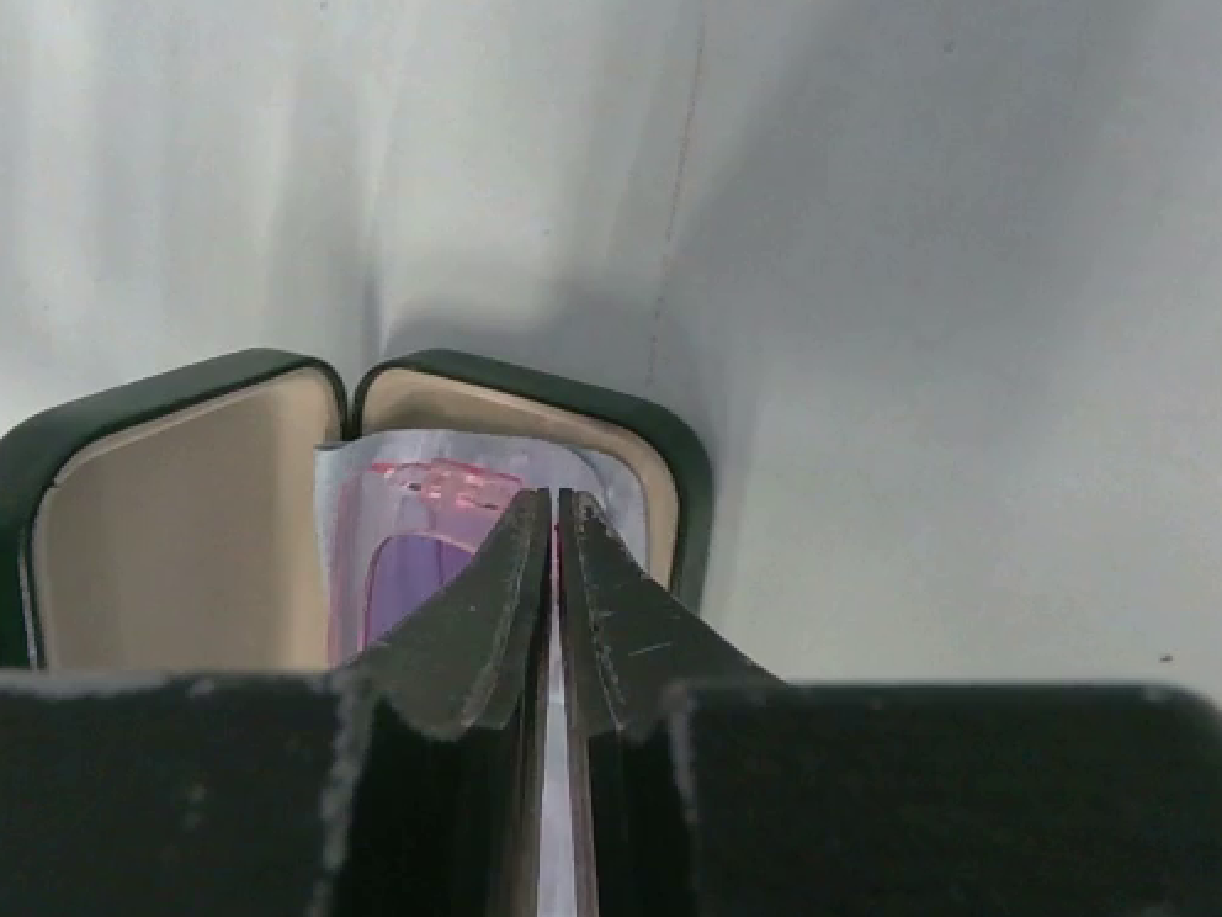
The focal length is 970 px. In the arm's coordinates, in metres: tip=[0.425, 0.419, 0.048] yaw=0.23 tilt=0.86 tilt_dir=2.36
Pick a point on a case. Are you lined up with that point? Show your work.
Case: at (141, 516)
Going straight down, the gripper lands at: (628, 474)
Error right in the image ≈ -0.048 m
Error up in the image ≈ 0.001 m
Image right, in the arm's axes = (cos(yaw), sin(yaw)) = (cos(0.23), sin(0.23)) = (0.974, 0.228)
Image up, in the arm's axes = (-sin(yaw), cos(yaw)) = (-0.228, 0.974)
Move = error right × image right + error up × image up = -0.048 × (0.974, 0.228) + 0.001 × (-0.228, 0.974) = (-0.047, -0.010) m
New position = tip + move = (0.425, 0.419) + (-0.047, -0.010) = (0.378, 0.409) m
Length of the move = √((-0.047)² + (-0.010)²) = 0.048 m
Lined up (within 0.02 m)? 0.048 ≥ 0.02, so no
